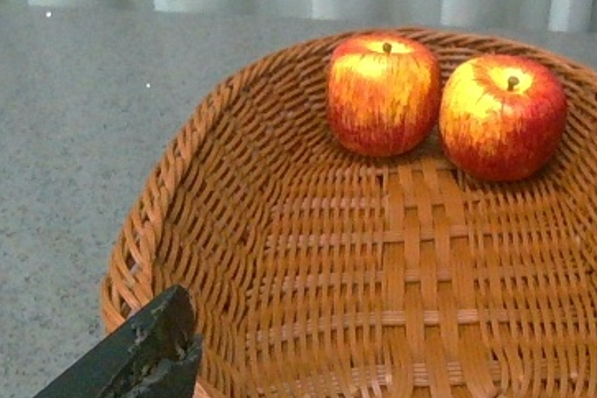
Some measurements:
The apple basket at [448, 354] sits seventeen centimetres from the gripper's fingertips.
